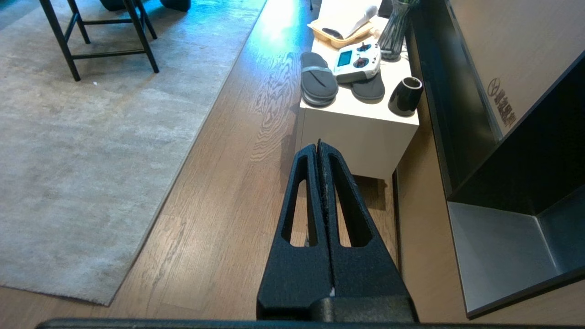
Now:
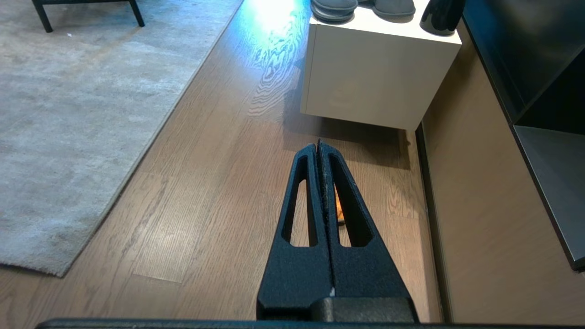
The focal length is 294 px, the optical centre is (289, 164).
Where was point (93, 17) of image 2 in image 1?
[114, 64]
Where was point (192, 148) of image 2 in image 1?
[204, 193]
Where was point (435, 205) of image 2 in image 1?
[402, 244]
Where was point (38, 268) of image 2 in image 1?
[90, 300]
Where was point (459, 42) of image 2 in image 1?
[416, 122]
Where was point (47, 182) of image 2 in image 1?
[89, 225]
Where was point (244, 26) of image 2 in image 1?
[246, 70]
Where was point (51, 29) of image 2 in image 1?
[79, 78]
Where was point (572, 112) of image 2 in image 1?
[490, 192]
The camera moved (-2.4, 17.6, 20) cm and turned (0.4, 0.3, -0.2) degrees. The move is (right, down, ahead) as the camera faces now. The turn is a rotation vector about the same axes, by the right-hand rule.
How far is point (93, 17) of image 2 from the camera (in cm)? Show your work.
Match in image 1: (114, 64)
Lens distortion: small
Corrected for the turn = (114, 64) rotated by (-0.4, -0.3, 0.2) degrees = (113, 65)
Disparity in y = 65 - 17 = 48 px
Pixels from centre = 65 - 164 = -99 px
Depth = (focal length * move down - pixels from centre * move ahead) / disparity = (294 * 17.6 - (-99) * 20) / 48 = (5174.4 - (-1980)) / 48 = 7154.4 / 48 = 149.0 cm
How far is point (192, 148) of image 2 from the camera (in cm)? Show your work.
Match in image 1: (204, 193)
Lens distortion: small
Corrected for the turn = (204, 193) rotated by (-0.4, -0.3, 0.2) degrees = (202, 195)
Disparity in y = 195 - 148 = 47 px
Pixels from centre = 195 - 164 = 31 px
Depth = (focal length * move down - pixels from centre * move ahead) / disparity = (294 * 17.6 - 31 * 20) / 47 = (5174.4 - 620) / 47 = 4554.4 / 47 = 96.9 cm
